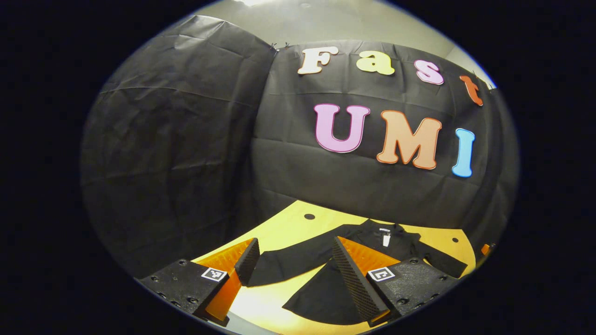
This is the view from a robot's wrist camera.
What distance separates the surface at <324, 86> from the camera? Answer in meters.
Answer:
That's 0.746 m.
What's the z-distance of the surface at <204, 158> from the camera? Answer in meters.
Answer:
Somewhere near 0.647 m.
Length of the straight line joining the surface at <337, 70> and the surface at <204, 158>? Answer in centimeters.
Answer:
My estimate is 96.2 cm.
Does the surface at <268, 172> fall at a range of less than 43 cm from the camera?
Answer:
No
